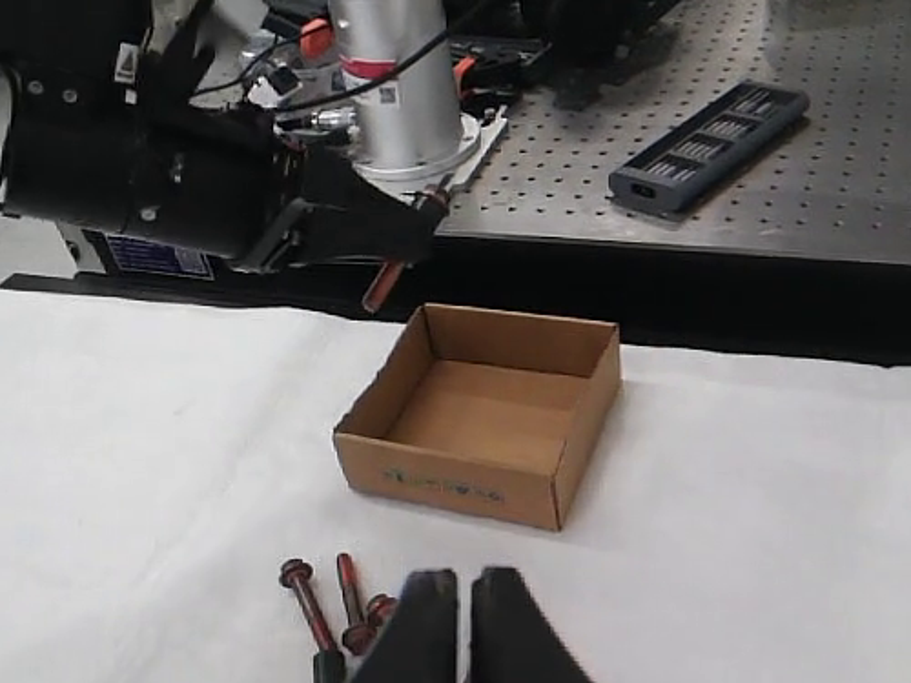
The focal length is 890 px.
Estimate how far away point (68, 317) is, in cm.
81.4
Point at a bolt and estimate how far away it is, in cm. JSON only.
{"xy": [296, 578], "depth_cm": 52.9}
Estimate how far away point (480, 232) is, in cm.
70.9
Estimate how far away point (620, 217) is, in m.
0.687
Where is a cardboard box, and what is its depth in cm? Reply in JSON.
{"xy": [478, 419], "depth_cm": 62.0}
